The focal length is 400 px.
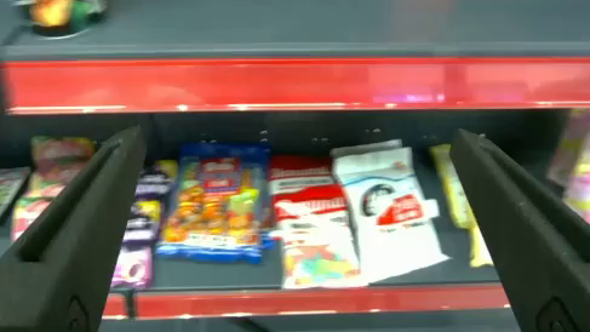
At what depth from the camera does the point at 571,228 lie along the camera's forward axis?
94 mm

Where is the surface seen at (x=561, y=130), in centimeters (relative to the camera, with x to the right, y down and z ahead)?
(52.7, -7.1, 81.8)

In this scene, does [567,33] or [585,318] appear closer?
[585,318]

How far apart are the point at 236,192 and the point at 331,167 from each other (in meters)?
0.19

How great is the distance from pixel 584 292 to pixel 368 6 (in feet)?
1.11

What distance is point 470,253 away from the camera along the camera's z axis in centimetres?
68.4

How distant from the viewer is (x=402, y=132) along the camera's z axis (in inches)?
31.54

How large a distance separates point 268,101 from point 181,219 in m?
0.40

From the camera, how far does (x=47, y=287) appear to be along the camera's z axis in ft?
0.24

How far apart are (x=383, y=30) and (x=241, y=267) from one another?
43.4 centimetres

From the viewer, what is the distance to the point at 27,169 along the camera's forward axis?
72.9 centimetres

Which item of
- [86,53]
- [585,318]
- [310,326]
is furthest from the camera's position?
[310,326]

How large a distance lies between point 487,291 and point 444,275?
0.08 m

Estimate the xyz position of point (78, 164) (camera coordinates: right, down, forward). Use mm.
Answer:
(-419, -3, 745)

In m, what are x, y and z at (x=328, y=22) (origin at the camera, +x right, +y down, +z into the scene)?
(0.029, -0.125, 0.347)

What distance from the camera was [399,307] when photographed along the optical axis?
65.7 cm

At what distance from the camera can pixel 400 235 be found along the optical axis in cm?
66.3

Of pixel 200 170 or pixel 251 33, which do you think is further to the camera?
pixel 200 170

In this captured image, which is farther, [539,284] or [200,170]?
[200,170]

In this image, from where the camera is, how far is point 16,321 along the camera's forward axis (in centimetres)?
6.5

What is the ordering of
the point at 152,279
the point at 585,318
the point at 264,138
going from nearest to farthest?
1. the point at 585,318
2. the point at 152,279
3. the point at 264,138

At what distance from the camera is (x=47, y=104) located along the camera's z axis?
0.989 feet

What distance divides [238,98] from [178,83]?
4.8cm
